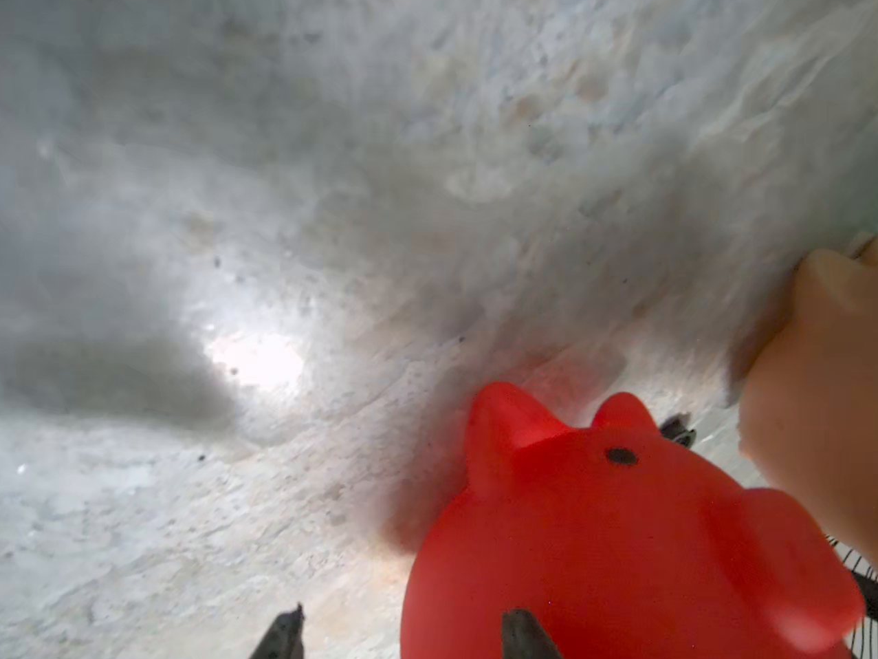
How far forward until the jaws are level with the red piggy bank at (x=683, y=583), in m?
Roughly 0.006 m.
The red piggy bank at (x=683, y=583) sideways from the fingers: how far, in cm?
6.0 cm right to line up with the red piggy bank at (x=683, y=583).
